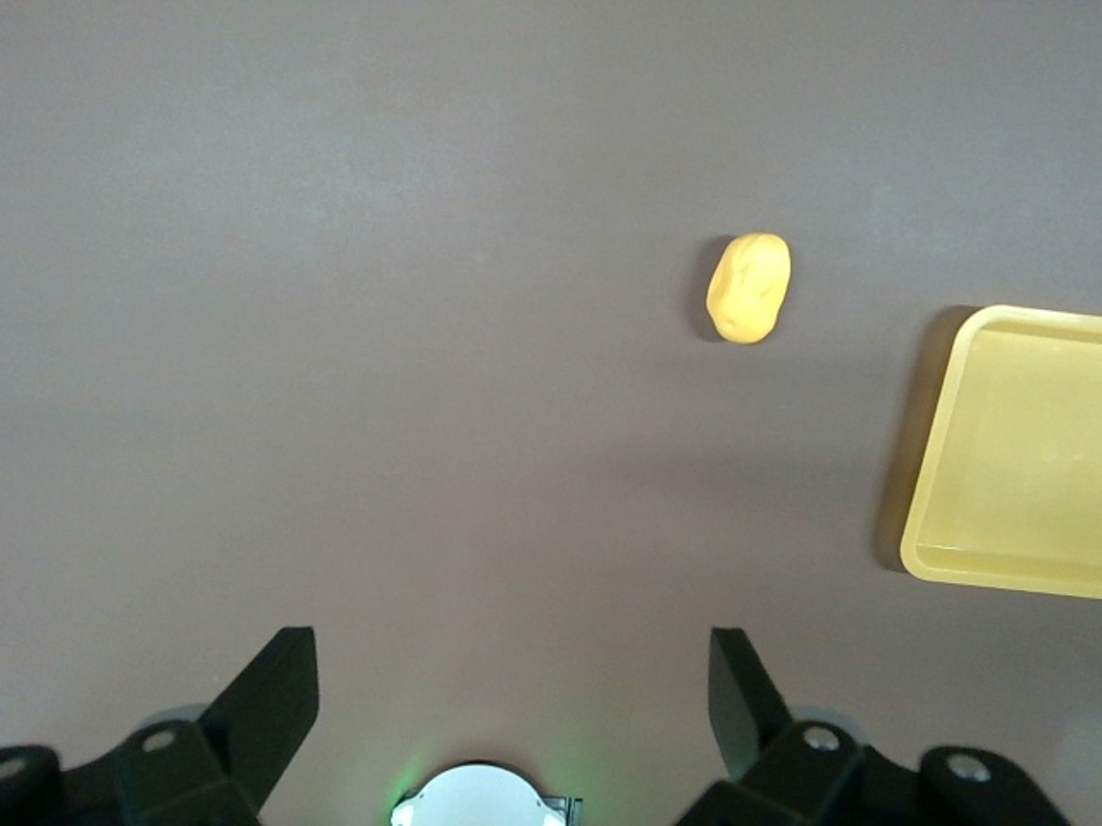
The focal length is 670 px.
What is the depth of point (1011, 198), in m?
0.572
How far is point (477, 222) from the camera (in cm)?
58.1
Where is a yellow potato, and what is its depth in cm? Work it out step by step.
Location: (748, 288)
Edge pixels: (729, 340), (767, 235)
Apparent size = sqrt((767 - 729)^2 + (340 - 235)^2) = 112 px
Physical size: about 9.0 cm
Depth = focal length * physical size / apparent size = 670 * 9.0 / 112 = 53.8 cm
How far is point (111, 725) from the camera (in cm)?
70.2
